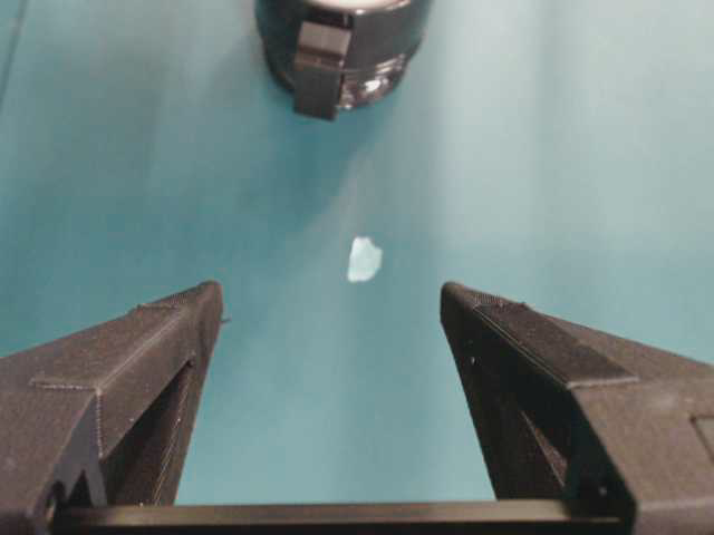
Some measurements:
Q1. Along the viewing direction, how far away is pixel (155, 282)? Tell me briefly.
A1. Close to 0.267m.

Q2. How far does the camera sit from pixel (348, 198)? Tell me briefly.
A2. Looks like 0.285m.

Q3. Taking 0.4m as the threshold, is pixel (645, 229) beyond it from the camera?
A3. no

Q4. Check: pixel (649, 318) nearer than 0.5m to camera?
A4. yes

Q5. How far away does pixel (277, 279) sit from the point where this was shot? Tell me briefly.
A5. Depth: 0.271m.

